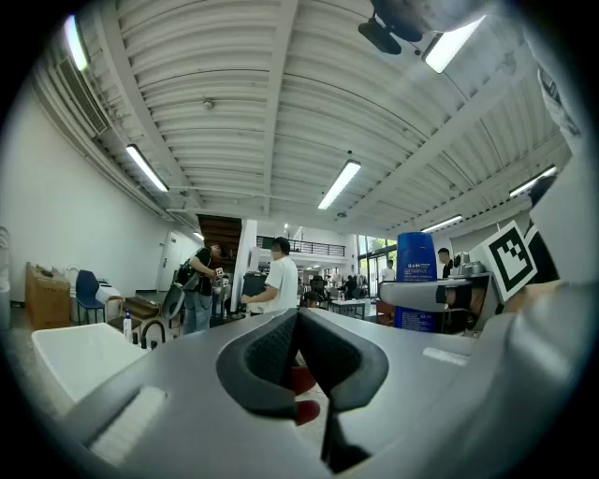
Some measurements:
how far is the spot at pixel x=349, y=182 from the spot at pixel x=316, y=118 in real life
1.287 m
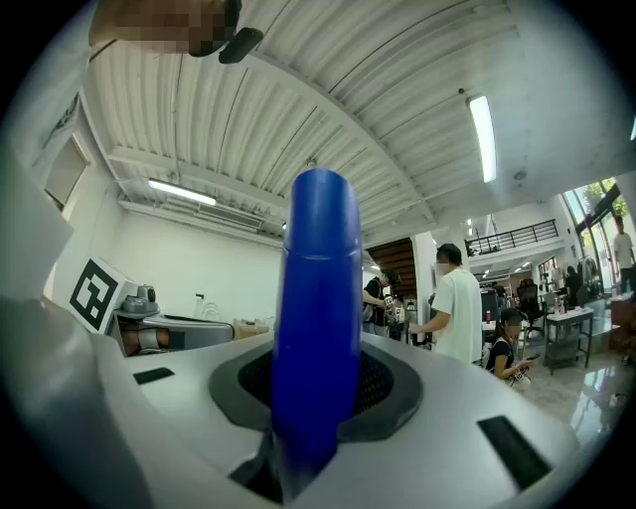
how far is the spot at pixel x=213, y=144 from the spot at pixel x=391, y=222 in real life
3.376 m
